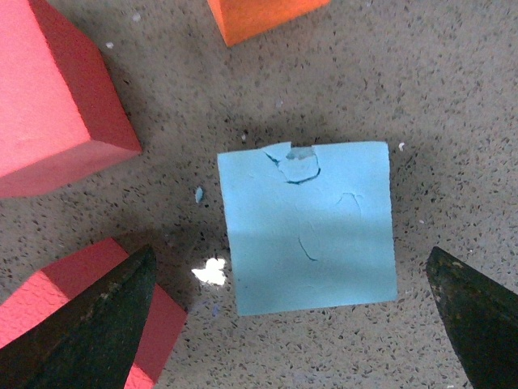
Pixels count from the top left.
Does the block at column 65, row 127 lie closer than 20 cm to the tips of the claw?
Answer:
Yes
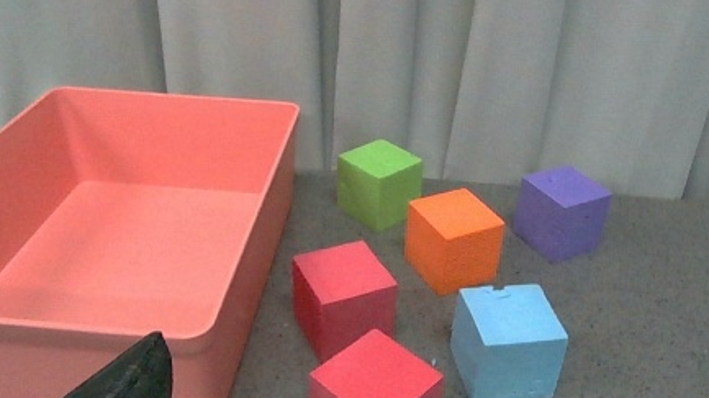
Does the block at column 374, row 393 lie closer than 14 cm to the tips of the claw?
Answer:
No
